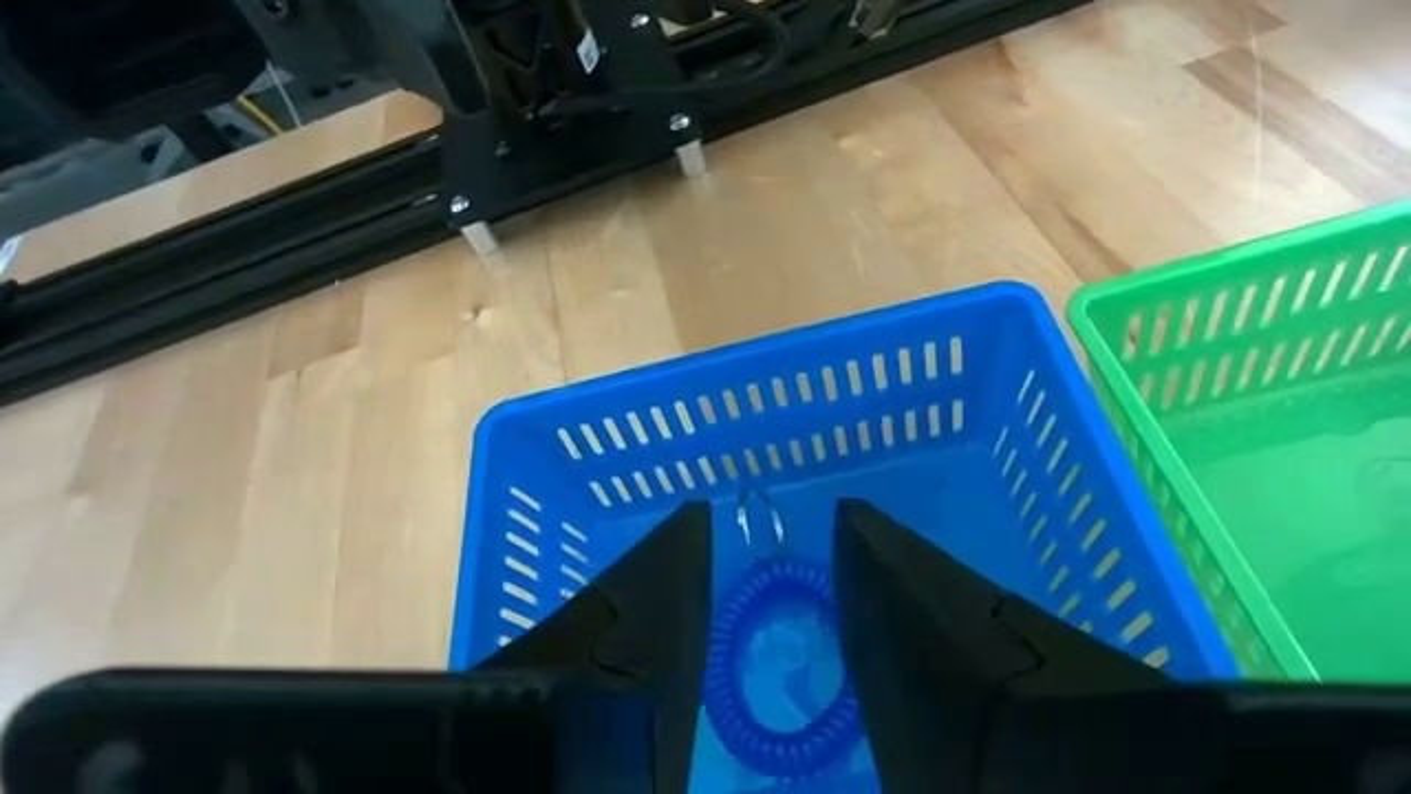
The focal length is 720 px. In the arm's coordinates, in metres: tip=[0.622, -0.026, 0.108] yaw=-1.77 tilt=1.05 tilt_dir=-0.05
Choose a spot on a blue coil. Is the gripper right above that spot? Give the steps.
Blue coil: at (785, 753)
Spot straight below the gripper: (853, 713)
Error right in the picture ≈ -0.017 m
Error up in the picture ≈ -0.010 m
Picture right, in the arm's axes = (cos(yaw), sin(yaw)) = (cos(-1.77), sin(-1.77)) = (-0.198, -0.980)
Picture up, in the arm's axes = (-sin(yaw), cos(yaw)) = (0.980, -0.198)
Move = error right × picture right + error up × picture up = -0.017 × (-0.198, -0.980) + (-0.010) × (0.980, -0.198) = (-0.006, 0.019) m
New position = tip + move = (0.622, -0.026) + (-0.006, 0.019) = (0.616, -0.007) m
Length of the move = √((-0.006)² + 0.019²) = 0.01992 m
Lined up (within 0.02 m)? 0.01992 < 0.02, so yes
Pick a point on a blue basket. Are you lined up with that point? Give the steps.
Blue basket: at (913, 406)
Spot straight below the gripper: (853, 713)
Error right in the picture ≈ 0.030 m
Error up in the picture ≈ 0.075 m
Picture right, in the arm's axes = (cos(yaw), sin(yaw)) = (cos(-1.77), sin(-1.77)) = (-0.198, -0.980)
Picture up, in the arm's axes = (-sin(yaw), cos(yaw)) = (0.980, -0.198)
Move = error right × picture right + error up × picture up = 0.030 × (-0.198, -0.980) + 0.075 × (0.980, -0.198) = (0.068, -0.044) m
New position = tip + move = (0.622, -0.026) + (0.068, -0.044) = (0.690, -0.070) m
Length of the move = √(0.068² + (-0.044)²) = 0.081 m
Lined up (within 0.02 m)? 0.081 ≥ 0.02, so no
